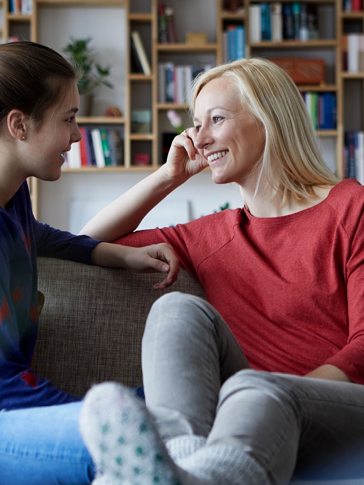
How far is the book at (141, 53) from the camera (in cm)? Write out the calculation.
Opposite edges: (133, 30), (148, 75)
True size: about 32.0 cm
Size in the image = sqrt((148 - 133)^2 + (75 - 30)^2) = 47 px
Focal length: about 630 px
Distance from the camera = focal length * true size / size in the image = 630 * 32.0 / 47 = 428.9 cm
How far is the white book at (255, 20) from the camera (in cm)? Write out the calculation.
Opposite edges: (254, 4), (255, 42)
True size: about 25.4 cm
Size in the image = sqrt((255 - 254)^2 + (42 - 4)^2) = 38 px
Distance from the camera = focal length * true size / size in the image = 630 * 25.4 / 38 = 421.1 cm
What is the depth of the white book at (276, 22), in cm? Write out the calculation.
Opposite edges: (276, 2), (277, 41)
True size: about 26.2 cm
Size in the image = sqrt((277 - 276)^2 + (41 - 2)^2) = 39 px
Distance from the camera = focal length * true size / size in the image = 630 * 26.2 / 39 = 423.2 cm
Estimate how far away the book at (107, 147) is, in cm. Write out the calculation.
Opposite edges: (104, 128), (111, 166)
True size: about 25.3 cm
Size in the image = sqrt((111 - 104)^2 + (166 - 128)^2) = 39 px
Distance from the camera = focal length * true size / size in the image = 630 * 25.3 / 39 = 408.7 cm
